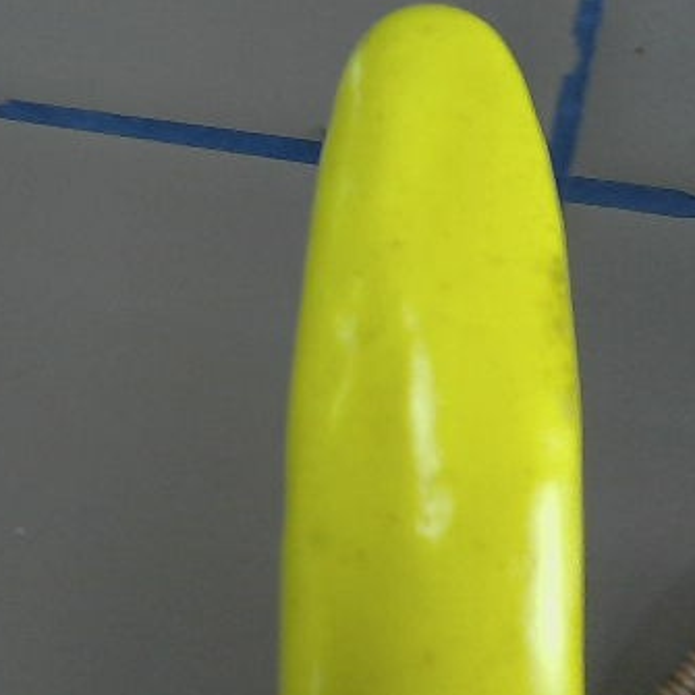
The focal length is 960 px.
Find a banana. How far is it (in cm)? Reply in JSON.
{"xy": [434, 548], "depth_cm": 11.2}
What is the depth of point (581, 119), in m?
0.363
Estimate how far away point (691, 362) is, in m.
0.330
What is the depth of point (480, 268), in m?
0.128
